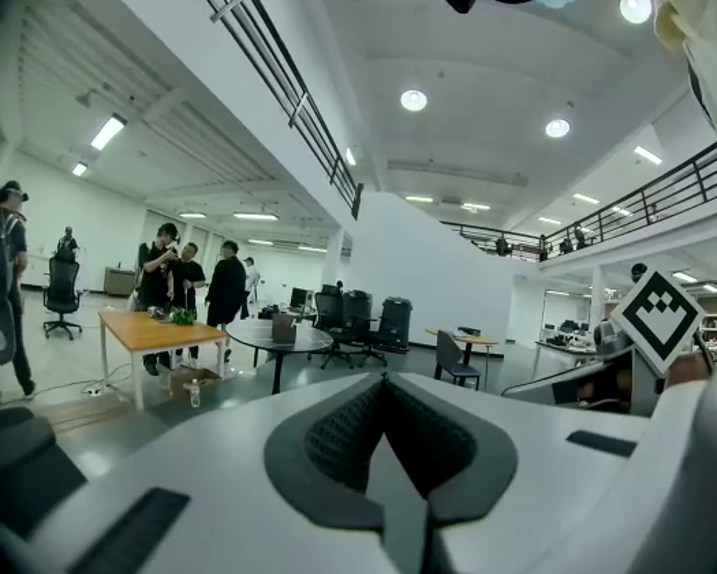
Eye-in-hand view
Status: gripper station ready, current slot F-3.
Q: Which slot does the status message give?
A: The current slot is F-3.
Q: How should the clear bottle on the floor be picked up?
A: Grip it gently around its middle.
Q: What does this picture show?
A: It shows a wide-angle view from a gripper of an open office or workshop with people, tables and chairs.
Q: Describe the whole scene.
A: This is a large, bright indoor workspace with white walls, ceiling lights and railings along an upper level. Several people stand on the left near a wooden-topped table, and dark office chairs and other tables are spread across the room. The dark jaws of a gripper fill the lower middle of the view.
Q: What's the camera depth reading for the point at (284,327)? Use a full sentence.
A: Along the camera's viewing axis, the point at (284,327) is 1.43 m out.
